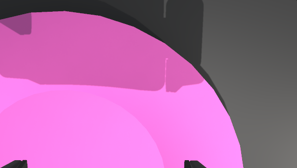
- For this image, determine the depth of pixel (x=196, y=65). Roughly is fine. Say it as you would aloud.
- Two hundred thirteen millimetres
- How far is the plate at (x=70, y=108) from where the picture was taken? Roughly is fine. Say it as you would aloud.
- Two hundred fourteen millimetres
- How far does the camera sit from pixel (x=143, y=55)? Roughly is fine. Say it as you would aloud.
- One hundred ninety-seven millimetres
